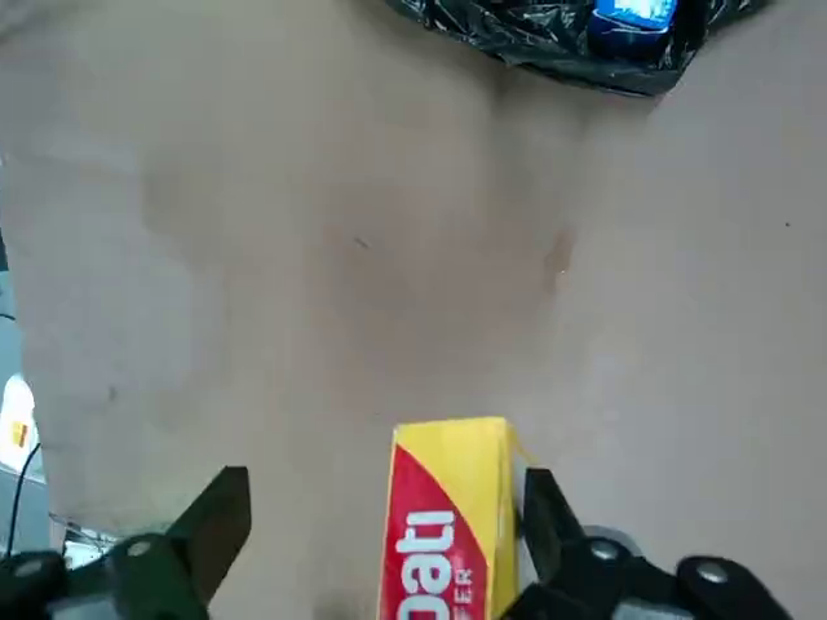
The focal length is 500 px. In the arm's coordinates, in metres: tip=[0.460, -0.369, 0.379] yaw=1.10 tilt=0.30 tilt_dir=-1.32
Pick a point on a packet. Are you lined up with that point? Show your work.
Packet: pixel (446, 517)
Going straight down, the gripper lands at: (499, 250)
Error right in the picture ≈ 0.021 m, ignoring height (the point only appears left of the landing spot because of the viewpoint)
Error up in the picture ≈ 0.005 m, ignoring height (the point only appears below the landing spot because of the viewpoint)
Picture right, in the arm's axes = (cos(yaw), sin(yaw)) = (cos(1.10), sin(1.10)) = (0.454, 0.891)
Picture up, in the arm's axes = (-sin(yaw), cos(yaw)) = (-0.891, 0.454)
Move = error right · picture right + error up · picture up = 0.021 · (0.454, 0.891) + 0.005 · (-0.891, 0.454) = (0.005, 0.021) m
Goal = tip + move = (0.460, -0.369) + (0.005, 0.021) = (0.465, -0.348) m
Distance to move = √(0.005² + 0.021²) = 0.022 m
Lined up (within 0.02 m)? 0.022 ≥ 0.02, so no
